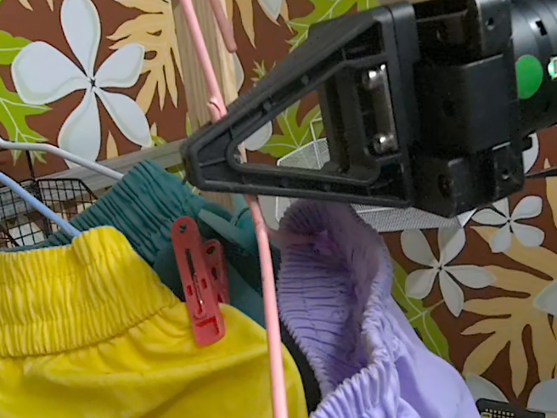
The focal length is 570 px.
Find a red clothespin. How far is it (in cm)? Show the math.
Location: (201, 289)
Edge pixels: (189, 218), (218, 340)
Size in the image = sqrt((218 - 189)**2 + (340 - 218)**2) = 125 px
True size ~ 5.2 cm
Depth = focal length * true size / size in the image = 570 * 5.2 / 125 = 23.7 cm
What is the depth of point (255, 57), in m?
0.92
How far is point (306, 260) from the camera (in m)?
0.27
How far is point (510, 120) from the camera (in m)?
0.18
